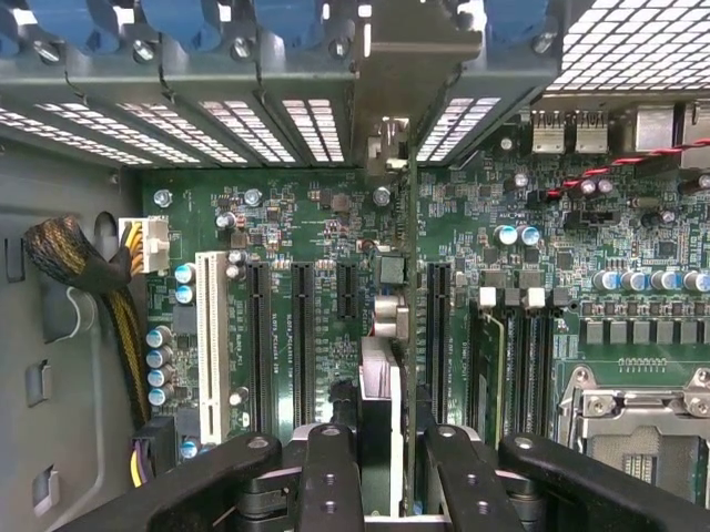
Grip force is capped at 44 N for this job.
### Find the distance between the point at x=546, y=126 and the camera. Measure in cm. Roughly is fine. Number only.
18

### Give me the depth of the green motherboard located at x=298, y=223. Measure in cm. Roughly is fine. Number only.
20

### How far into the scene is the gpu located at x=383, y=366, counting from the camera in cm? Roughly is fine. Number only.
13

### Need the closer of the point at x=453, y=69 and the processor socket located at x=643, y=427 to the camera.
point at x=453, y=69

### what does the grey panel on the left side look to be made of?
painted or bare sheet metal

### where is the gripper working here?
inside an open computer case

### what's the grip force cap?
The grip force cap is 44 N.

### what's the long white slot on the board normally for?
It's for plugging in an expansion card.

